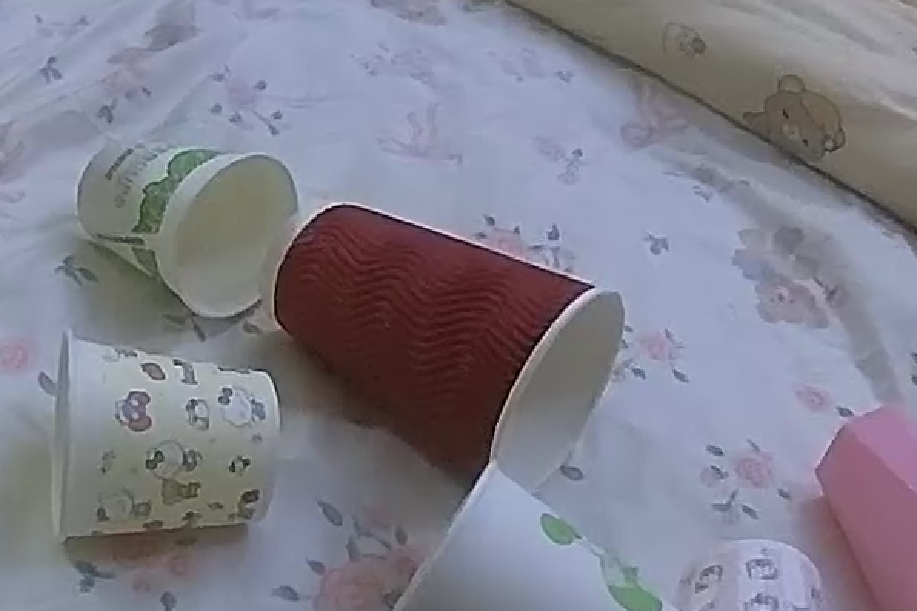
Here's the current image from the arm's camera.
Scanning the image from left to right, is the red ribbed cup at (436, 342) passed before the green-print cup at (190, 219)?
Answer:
no
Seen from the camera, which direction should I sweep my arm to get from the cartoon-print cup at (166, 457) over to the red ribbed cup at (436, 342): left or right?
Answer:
right
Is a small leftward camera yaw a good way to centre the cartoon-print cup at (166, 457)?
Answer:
yes
